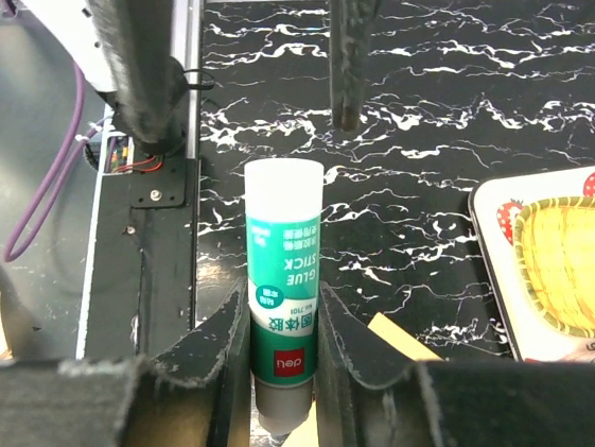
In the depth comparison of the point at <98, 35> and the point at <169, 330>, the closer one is the point at <98, 35>.
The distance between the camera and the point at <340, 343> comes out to 8.9 cm.
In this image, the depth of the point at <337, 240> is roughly 52.4 cm.
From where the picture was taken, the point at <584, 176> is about 55.9 cm away.
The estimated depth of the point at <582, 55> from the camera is 64.7 cm.
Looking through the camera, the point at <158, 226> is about 52.0 cm away.
